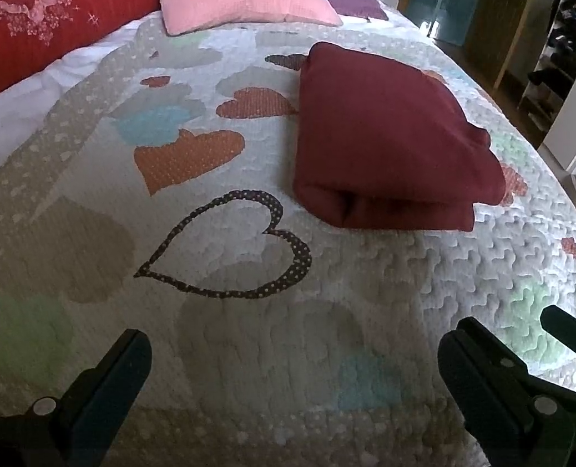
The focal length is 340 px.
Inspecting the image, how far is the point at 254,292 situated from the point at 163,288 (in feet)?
0.21

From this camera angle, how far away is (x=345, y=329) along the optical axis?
8.80 inches

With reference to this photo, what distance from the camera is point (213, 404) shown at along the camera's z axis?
0.19 meters

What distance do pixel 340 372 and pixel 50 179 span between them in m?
0.32

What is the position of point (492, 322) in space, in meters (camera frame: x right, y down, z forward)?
(0.166, 0.073, 0.236)

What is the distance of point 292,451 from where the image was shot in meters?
0.19

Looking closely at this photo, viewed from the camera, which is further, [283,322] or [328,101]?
[328,101]

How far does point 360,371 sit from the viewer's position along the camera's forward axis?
0.685 feet

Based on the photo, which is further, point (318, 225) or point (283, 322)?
point (318, 225)

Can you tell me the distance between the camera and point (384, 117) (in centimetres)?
28.2

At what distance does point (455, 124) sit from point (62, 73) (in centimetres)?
56.8

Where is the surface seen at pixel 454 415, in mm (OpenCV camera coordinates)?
(120, 132, 201)

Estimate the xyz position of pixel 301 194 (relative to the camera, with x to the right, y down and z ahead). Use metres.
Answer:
(0.010, -0.031, 0.267)

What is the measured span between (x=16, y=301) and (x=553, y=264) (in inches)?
19.45

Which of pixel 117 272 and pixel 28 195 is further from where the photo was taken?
pixel 28 195

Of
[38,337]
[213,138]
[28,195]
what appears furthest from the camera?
[213,138]

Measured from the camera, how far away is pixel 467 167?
248 millimetres

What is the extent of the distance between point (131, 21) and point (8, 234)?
2.119 feet

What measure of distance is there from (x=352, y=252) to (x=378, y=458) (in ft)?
0.53

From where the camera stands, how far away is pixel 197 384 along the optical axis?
19.3 centimetres

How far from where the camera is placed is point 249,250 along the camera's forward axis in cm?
25.5

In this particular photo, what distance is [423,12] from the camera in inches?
98.96

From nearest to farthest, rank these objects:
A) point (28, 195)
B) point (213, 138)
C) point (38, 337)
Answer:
point (38, 337) < point (28, 195) < point (213, 138)
